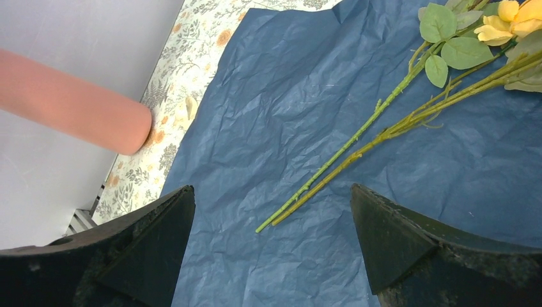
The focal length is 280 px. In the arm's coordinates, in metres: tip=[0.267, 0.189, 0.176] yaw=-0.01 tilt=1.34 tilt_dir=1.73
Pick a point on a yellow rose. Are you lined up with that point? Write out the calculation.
Yellow rose: at (518, 20)
Spot straight below the gripper: (371, 228)
Error right in the picture ≈ 0.152 m
Error up in the picture ≈ 0.152 m
Picture right, in the arm's axes = (cos(yaw), sin(yaw)) = (cos(-0.01), sin(-0.01)) = (1.000, -0.010)
Picture up, in the arm's axes = (-sin(yaw), cos(yaw)) = (0.010, 1.000)
Move = error right × picture right + error up × picture up = 0.152 × (1.000, -0.010) + 0.152 × (0.010, 1.000) = (0.154, 0.150) m
Goal = tip + move = (0.267, 0.189) + (0.154, 0.150) = (0.421, 0.339) m
Length of the move = √(0.154² + 0.150²) = 0.215 m
Lined up (within 0.02 m)? 0.215 ≥ 0.02, so no
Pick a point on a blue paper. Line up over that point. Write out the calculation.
Blue paper: at (311, 65)
Spot straight below the gripper: (371, 228)
Error right in the picture ≈ -0.046 m
Error up in the picture ≈ 0.218 m
Picture right, in the arm's axes = (cos(yaw), sin(yaw)) = (cos(-0.01), sin(-0.01)) = (1.000, -0.010)
Picture up, in the arm's axes = (-sin(yaw), cos(yaw)) = (0.010, 1.000)
Move = error right × picture right + error up × picture up = -0.046 × (1.000, -0.010) + 0.218 × (0.010, 1.000) = (-0.044, 0.218) m
Goal = tip + move = (0.267, 0.189) + (-0.044, 0.218) = (0.223, 0.407) m
Length of the move = √((-0.044)² + 0.218²) = 0.222 m
Lined up before the move (within 0.02 m)? 0.222 ≥ 0.02, so no
